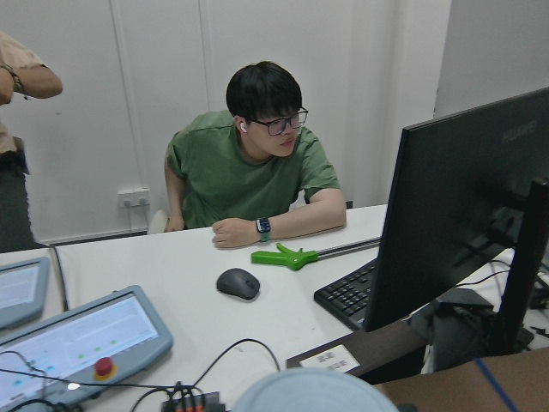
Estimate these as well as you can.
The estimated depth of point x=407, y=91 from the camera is six feet.
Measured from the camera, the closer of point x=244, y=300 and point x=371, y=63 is point x=244, y=300.
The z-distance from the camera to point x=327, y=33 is seven feet.
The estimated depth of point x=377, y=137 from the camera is seven feet.
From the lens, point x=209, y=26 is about seven feet away.
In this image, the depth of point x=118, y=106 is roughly seven feet.
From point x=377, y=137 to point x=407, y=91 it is one foot.
